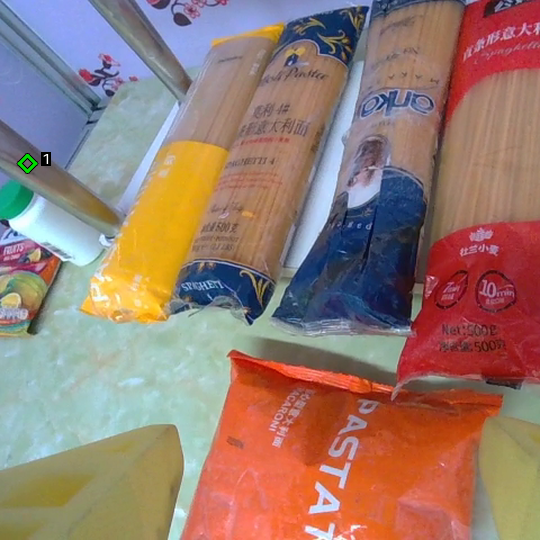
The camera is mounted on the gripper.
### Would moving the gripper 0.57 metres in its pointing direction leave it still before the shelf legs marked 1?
No.

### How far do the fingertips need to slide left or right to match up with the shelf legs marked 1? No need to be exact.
Left: 0.22 metres.

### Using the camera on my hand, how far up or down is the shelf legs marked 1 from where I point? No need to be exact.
Up: 0.01 metres.

